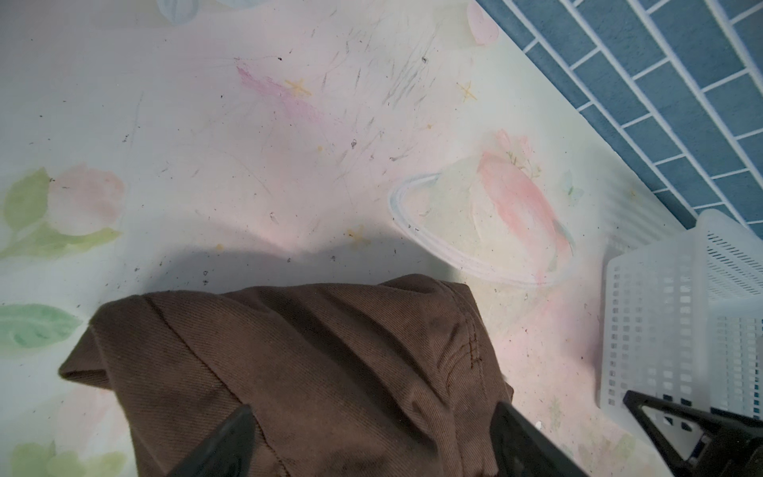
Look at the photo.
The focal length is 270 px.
Prompt: How far are the tips of the gripper jaws from the fabric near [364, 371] (m)? Return JSON.
Response: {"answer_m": 0.074}

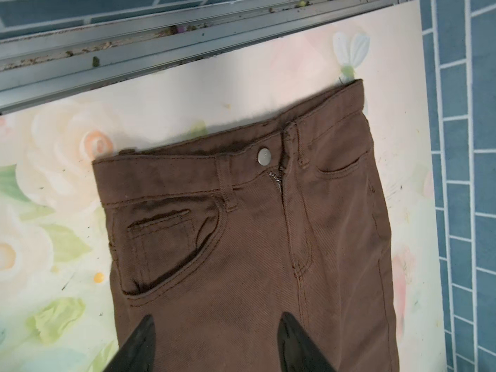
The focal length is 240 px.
Prompt: How far are the tips of the gripper jaws from the cloth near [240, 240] (m)? Return JSON.
Response: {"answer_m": 0.155}

